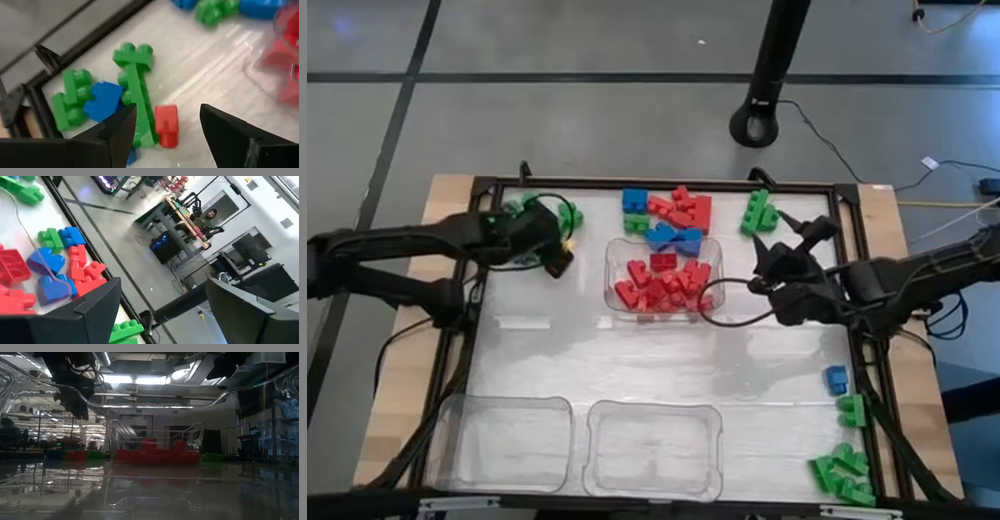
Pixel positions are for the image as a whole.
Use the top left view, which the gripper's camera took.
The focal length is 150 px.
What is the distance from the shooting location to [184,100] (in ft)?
0.80

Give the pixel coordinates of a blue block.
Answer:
(105, 101)

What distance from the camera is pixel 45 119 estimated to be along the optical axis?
0.26m

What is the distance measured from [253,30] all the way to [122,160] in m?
0.29

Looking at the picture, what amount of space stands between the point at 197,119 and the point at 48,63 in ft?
0.92

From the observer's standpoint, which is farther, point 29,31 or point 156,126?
point 29,31

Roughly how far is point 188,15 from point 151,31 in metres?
0.07

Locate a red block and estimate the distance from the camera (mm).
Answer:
(166, 125), 203 mm

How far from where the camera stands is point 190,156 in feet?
0.72

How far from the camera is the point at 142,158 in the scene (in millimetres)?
231

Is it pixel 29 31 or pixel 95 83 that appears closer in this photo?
pixel 95 83

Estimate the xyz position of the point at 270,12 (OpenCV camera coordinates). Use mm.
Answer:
(186, -114, 233)

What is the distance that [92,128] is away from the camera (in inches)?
2.75

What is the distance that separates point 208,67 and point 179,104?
0.08 meters

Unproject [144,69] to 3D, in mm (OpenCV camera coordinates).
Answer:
(-10, -27, 254)

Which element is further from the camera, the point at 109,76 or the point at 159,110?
the point at 109,76

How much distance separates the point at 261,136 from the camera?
60 millimetres

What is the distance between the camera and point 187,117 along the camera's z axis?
0.768 feet

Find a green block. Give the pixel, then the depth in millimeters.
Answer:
(70, 97), 241 millimeters

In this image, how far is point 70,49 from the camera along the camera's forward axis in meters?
0.30
